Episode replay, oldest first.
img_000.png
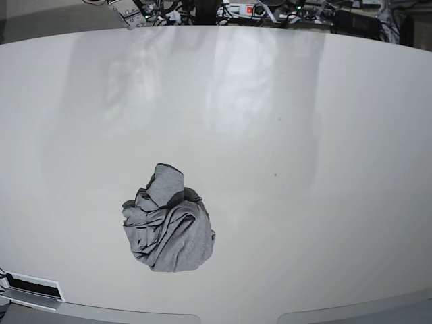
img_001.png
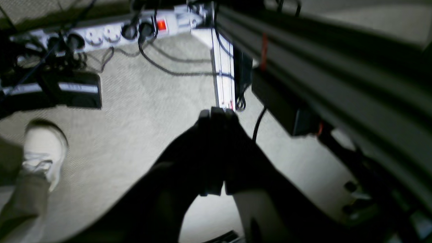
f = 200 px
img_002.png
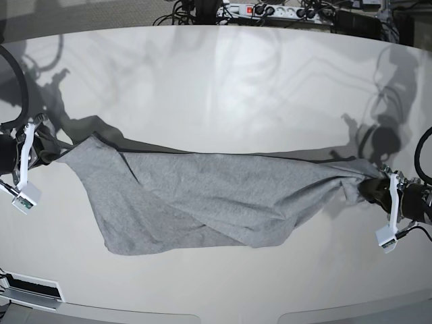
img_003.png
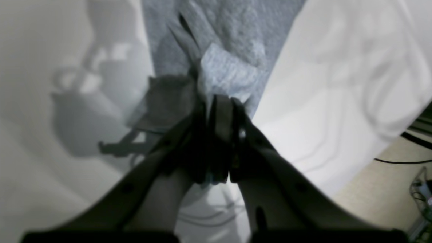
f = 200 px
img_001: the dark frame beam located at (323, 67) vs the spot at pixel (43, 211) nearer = dark frame beam located at (323, 67)
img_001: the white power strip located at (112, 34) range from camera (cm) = 46
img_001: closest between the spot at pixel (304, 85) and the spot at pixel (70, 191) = spot at pixel (304, 85)
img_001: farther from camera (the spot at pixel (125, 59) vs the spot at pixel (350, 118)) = spot at pixel (125, 59)
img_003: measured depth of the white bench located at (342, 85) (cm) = 26
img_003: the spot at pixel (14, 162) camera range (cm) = 22
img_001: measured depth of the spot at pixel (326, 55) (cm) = 16
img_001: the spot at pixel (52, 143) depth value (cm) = 63
